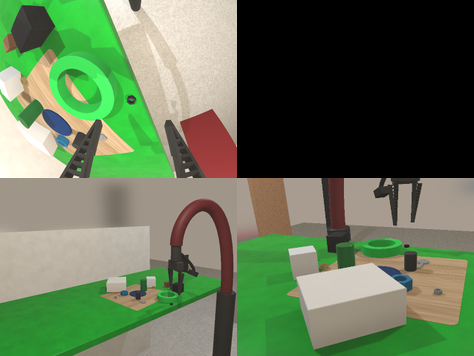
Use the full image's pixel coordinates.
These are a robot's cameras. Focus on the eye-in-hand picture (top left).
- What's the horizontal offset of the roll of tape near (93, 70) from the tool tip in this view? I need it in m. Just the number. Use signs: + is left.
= +0.048
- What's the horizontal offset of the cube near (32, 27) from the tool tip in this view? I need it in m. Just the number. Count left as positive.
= +0.122
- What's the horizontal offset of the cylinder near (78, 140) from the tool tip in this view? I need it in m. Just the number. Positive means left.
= +0.128
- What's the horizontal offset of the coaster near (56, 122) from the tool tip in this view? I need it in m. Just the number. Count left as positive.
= +0.197
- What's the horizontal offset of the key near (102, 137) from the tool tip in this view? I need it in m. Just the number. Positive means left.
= +0.071
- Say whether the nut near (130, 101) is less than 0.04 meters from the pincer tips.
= No.
